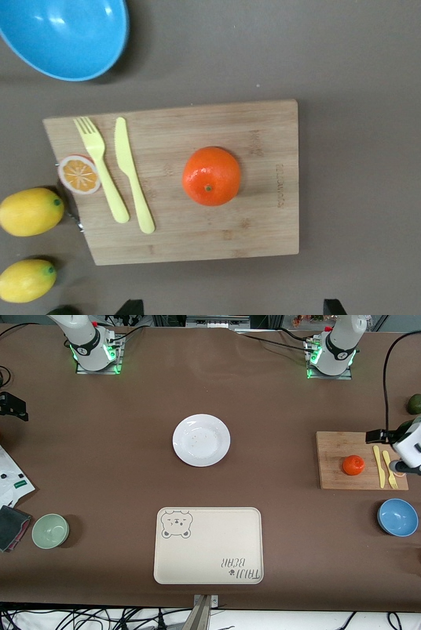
<question>Tell me how far the end effector's fingertips are from the orange-slice disc @ [80, 174].</question>
<answer>about 35.2 cm</answer>
